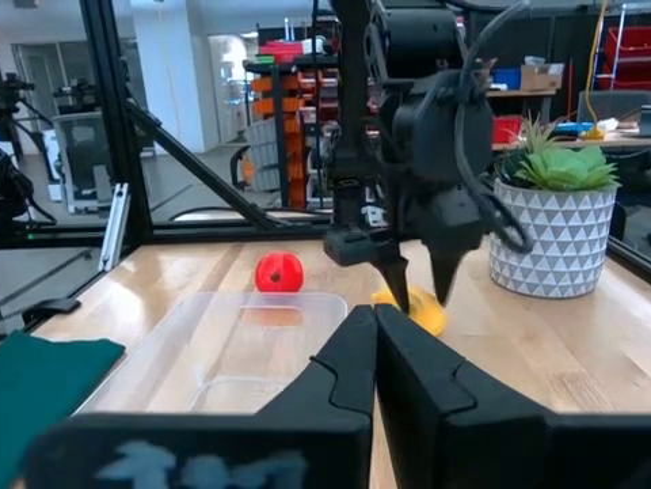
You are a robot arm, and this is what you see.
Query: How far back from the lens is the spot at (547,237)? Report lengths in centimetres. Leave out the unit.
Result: 48.0
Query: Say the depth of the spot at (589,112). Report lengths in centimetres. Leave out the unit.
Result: 250.0
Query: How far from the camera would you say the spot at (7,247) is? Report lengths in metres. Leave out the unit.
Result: 0.781
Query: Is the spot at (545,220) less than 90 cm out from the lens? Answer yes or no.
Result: yes
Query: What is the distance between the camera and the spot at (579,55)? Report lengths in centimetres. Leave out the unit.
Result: 378.2
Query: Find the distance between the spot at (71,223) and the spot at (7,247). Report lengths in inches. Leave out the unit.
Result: 4.4
